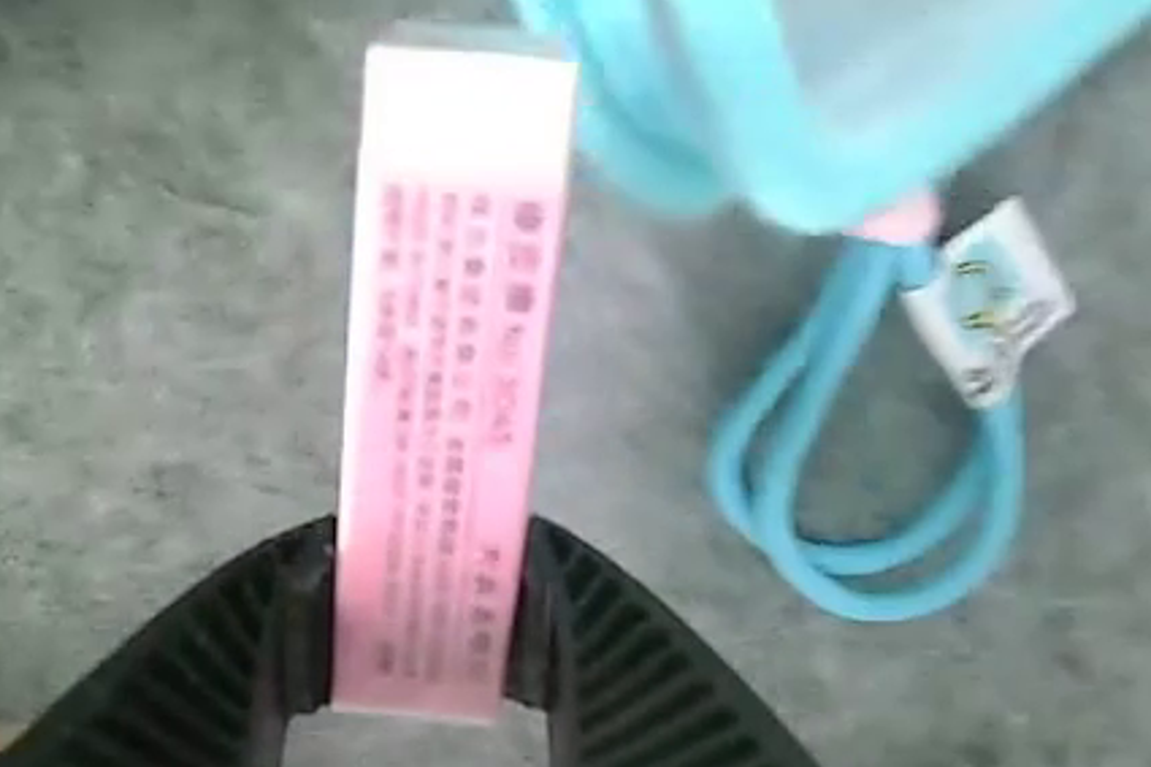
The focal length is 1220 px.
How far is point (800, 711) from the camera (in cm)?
25.2
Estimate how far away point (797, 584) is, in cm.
23.9
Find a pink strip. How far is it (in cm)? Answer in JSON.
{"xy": [459, 313], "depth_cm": 11.0}
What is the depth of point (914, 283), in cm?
22.4
